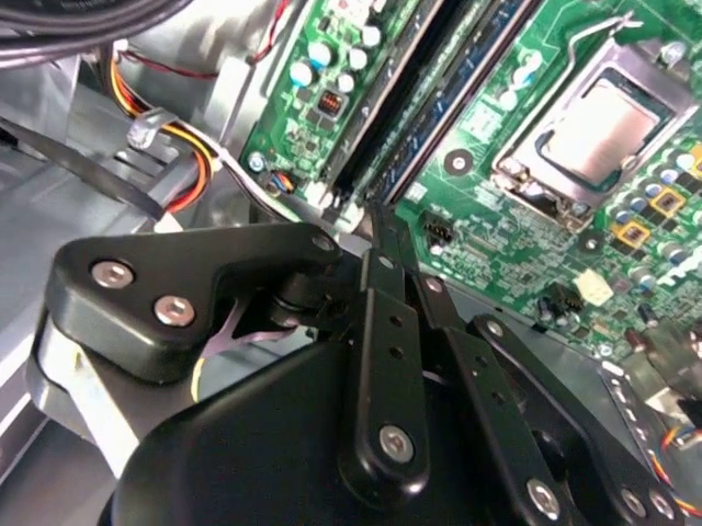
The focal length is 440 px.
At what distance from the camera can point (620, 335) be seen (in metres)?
0.228

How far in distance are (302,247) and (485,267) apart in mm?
126

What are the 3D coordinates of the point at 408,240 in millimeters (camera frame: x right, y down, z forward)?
(21, -7, 152)

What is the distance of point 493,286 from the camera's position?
0.216 m

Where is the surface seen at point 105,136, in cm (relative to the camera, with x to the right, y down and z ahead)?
(-9.1, -4.6, 16.1)

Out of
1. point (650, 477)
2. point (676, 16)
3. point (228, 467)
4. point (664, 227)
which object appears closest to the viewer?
point (228, 467)

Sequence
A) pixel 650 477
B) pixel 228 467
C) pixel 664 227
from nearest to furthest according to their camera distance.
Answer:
pixel 228 467
pixel 650 477
pixel 664 227

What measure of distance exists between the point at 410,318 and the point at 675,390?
7.26 inches

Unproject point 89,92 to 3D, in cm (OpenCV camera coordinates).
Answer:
(-10.6, -6.8, 17.5)

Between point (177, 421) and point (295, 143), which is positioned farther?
point (295, 143)

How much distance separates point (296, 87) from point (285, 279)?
0.305ft

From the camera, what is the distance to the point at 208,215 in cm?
21.5

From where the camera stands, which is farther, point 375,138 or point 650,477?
point 375,138

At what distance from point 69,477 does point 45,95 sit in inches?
5.39

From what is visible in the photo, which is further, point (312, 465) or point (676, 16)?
point (676, 16)

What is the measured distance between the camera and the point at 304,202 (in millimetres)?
203

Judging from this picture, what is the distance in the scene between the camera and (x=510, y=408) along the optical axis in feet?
0.281

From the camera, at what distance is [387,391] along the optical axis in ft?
0.242

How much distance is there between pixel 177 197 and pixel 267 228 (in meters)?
0.072

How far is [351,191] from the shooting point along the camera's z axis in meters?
0.182

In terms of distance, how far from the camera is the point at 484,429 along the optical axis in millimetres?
77

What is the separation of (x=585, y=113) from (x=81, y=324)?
173 mm

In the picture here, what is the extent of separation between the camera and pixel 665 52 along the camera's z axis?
150mm
